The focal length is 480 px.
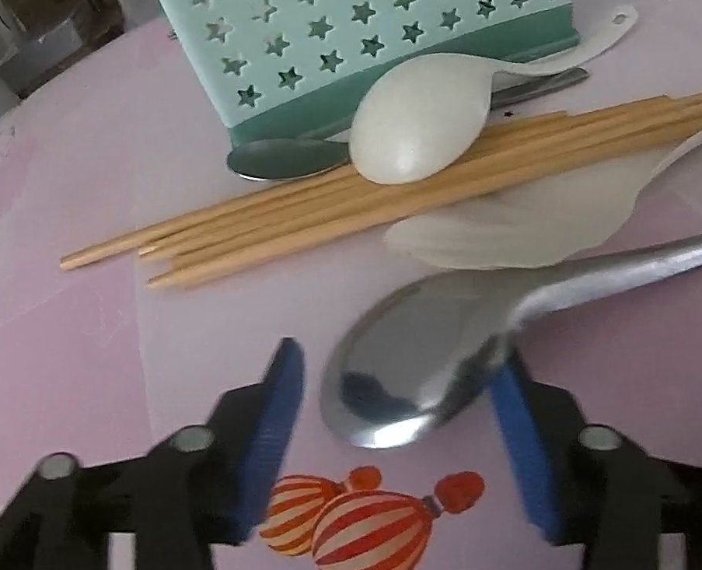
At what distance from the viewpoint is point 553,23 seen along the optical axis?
186 millimetres

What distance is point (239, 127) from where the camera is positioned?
0.189m

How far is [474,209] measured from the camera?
0.512 feet

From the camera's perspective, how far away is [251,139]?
0.637ft

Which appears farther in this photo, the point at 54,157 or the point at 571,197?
the point at 54,157

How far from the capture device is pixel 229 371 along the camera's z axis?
147 mm

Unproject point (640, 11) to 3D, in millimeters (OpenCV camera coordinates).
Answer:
(164, -154, 203)

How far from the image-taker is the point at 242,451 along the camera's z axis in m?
0.082

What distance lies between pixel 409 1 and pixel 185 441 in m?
0.171

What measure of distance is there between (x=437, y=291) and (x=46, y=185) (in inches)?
10.10

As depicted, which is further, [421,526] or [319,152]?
[319,152]

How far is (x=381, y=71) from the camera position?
186 millimetres

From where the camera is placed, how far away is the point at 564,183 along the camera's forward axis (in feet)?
0.498

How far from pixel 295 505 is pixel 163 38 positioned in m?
0.366

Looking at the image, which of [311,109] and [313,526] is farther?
[311,109]

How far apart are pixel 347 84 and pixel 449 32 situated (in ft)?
0.164

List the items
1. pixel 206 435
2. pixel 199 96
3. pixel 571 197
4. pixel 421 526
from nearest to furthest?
pixel 206 435 → pixel 421 526 → pixel 571 197 → pixel 199 96

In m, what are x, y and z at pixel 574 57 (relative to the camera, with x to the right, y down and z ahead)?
(0.104, -0.105, 0.188)

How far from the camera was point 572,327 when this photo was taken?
124 millimetres

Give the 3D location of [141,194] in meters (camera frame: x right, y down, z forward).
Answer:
(-0.103, -0.041, 0.213)

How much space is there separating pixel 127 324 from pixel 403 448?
11.3cm

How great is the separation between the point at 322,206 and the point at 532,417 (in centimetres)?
10.9

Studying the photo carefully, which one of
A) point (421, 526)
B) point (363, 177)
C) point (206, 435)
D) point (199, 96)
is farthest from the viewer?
point (199, 96)
